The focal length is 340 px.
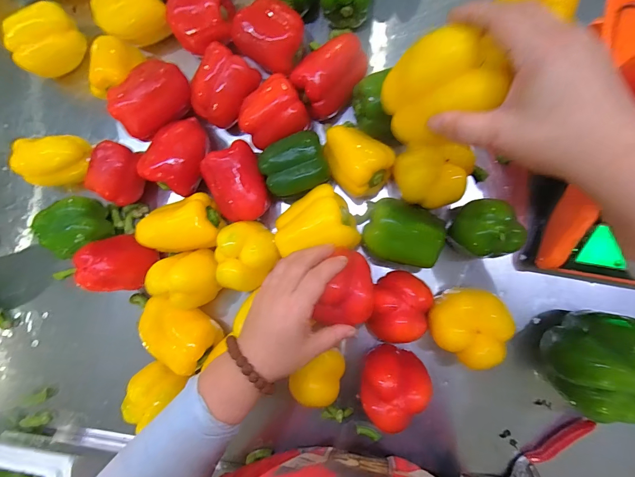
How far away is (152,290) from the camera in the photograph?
407 millimetres

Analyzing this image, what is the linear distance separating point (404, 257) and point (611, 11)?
30.6cm

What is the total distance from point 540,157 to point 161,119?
43.3 centimetres

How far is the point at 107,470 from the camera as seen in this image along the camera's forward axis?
29.9 centimetres

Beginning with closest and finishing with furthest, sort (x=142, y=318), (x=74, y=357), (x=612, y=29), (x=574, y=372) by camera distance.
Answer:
(x=612, y=29)
(x=574, y=372)
(x=142, y=318)
(x=74, y=357)

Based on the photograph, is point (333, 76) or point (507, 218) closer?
point (507, 218)

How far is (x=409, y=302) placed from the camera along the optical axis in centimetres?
37.8

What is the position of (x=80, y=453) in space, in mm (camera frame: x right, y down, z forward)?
(-342, 311, 485)

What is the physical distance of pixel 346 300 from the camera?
352 millimetres

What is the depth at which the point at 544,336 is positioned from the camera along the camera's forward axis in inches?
16.15

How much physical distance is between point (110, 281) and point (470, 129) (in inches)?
17.17

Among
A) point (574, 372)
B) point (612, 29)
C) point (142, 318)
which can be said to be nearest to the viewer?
point (612, 29)

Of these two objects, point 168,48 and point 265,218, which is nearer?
point 265,218

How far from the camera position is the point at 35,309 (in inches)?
20.54

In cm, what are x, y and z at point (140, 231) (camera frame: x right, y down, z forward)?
(-22.8, -0.9, 43.1)

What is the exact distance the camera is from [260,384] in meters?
0.309

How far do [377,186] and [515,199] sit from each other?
0.185 m

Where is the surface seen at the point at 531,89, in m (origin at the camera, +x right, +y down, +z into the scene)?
(0.130, -0.091, 0.204)

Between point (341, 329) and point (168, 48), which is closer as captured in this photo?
point (341, 329)

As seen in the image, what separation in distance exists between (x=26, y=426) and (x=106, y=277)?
0.296m

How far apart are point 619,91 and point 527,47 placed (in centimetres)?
6.0

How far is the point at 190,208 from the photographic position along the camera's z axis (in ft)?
1.368

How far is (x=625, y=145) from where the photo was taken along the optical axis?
18.6 centimetres
